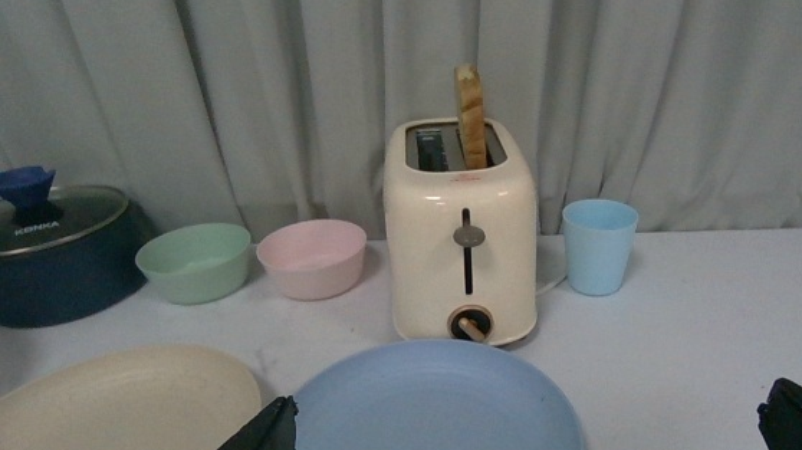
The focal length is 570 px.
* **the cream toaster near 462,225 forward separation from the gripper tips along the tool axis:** 33.2 cm
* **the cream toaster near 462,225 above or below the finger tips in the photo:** above
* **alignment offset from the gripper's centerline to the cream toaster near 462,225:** left: 0.8 cm, then down: 12.4 cm
